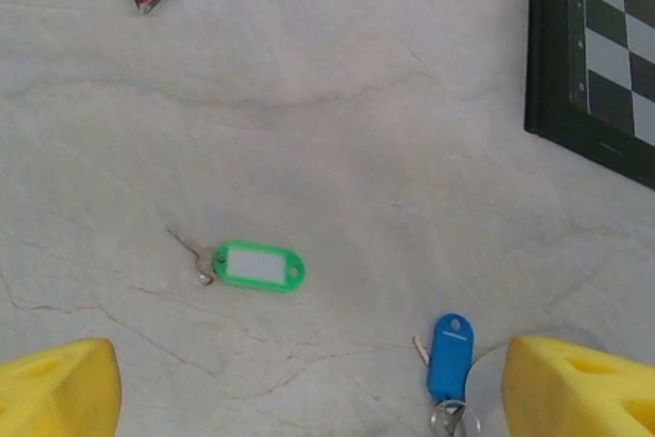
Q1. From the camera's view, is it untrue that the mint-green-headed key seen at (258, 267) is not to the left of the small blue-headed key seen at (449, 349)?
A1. yes

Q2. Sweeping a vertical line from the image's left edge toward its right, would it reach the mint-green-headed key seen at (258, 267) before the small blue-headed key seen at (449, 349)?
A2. yes

